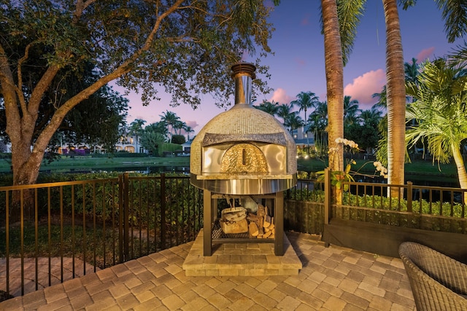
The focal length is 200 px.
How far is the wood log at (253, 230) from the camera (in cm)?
311.4
